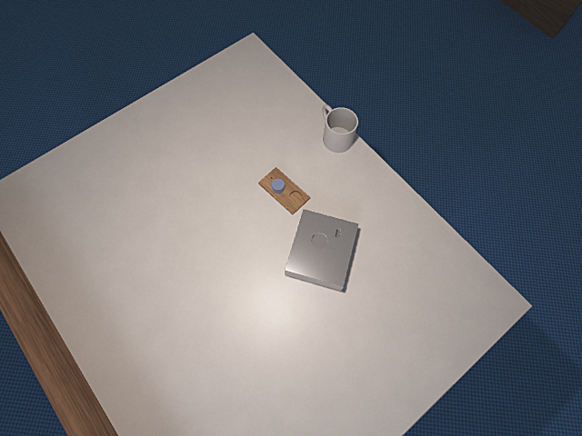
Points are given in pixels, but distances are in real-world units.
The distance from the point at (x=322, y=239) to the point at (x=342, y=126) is 31.0 cm.
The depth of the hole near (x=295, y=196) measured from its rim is 0.7 cm.
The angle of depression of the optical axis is 68°.
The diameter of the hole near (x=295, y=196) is 2.9 cm.
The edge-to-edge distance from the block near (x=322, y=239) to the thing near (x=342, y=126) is 18.2 cm.
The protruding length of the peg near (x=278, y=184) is 1.9 cm.
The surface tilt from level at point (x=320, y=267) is 0°.
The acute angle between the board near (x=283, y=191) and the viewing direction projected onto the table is 47°.
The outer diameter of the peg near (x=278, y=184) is 2.9 cm.
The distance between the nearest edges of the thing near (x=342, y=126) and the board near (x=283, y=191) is 12.7 cm.
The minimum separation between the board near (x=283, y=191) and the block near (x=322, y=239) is 1.7 cm.
